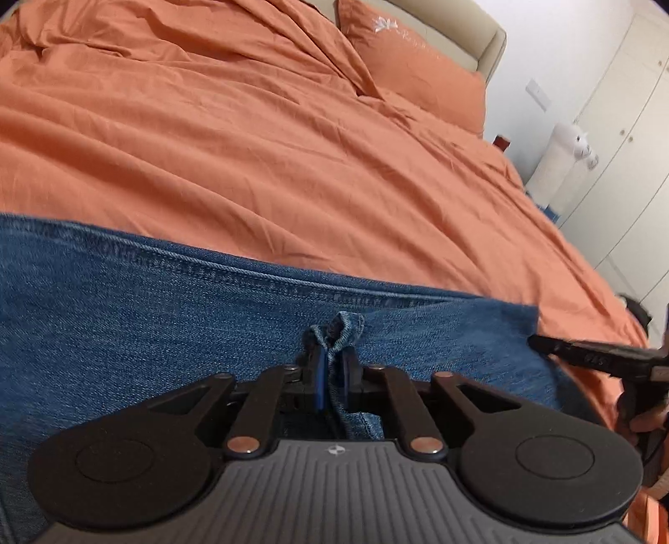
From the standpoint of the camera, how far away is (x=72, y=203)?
13.2 cm

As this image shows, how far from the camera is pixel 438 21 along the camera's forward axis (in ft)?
2.76

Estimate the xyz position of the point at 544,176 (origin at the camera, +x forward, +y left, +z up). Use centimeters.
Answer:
(135.4, -116.3, 55.2)

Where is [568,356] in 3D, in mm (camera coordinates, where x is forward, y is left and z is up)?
(218, -215, -73)

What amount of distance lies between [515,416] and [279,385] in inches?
2.63

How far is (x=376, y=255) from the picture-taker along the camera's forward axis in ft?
0.74

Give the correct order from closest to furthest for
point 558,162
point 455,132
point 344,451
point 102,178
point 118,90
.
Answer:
point 344,451 → point 102,178 → point 118,90 → point 455,132 → point 558,162

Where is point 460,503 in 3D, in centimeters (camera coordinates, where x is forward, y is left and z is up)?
(4.1, -2.3, -4.1)

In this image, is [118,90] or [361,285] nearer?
[361,285]

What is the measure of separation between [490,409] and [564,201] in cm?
202.5

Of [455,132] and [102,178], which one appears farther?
[455,132]

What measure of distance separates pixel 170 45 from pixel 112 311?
0.54m

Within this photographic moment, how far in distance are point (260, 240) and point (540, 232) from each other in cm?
53.7

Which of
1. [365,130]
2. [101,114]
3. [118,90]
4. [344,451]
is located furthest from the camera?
[365,130]

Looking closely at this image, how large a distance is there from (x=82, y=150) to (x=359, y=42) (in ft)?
2.82

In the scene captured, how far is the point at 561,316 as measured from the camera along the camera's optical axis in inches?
12.69

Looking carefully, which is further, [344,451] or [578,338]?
[578,338]

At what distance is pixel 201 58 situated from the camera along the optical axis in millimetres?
418

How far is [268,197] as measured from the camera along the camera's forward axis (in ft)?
0.70

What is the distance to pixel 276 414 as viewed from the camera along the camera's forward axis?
2.86 inches

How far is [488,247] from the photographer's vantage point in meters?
0.33

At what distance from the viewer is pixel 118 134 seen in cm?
17.8

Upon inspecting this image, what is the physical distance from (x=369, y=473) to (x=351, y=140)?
14.55 inches
